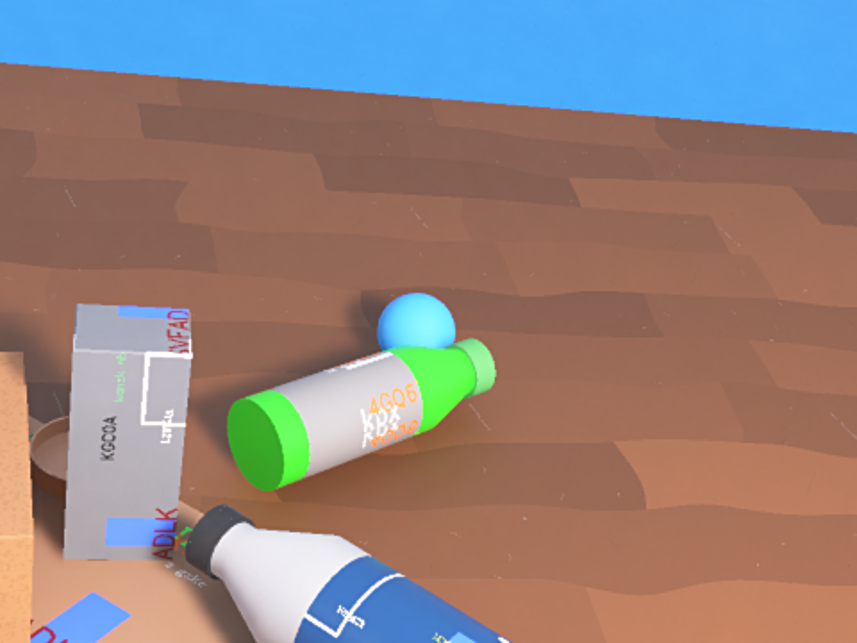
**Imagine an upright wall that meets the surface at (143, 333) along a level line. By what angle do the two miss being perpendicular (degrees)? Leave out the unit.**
0

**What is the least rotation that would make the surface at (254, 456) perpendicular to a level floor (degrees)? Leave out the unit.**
0

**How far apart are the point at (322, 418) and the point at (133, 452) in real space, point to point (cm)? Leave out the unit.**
10.8

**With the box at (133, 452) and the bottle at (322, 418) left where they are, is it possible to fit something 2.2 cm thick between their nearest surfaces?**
Yes.

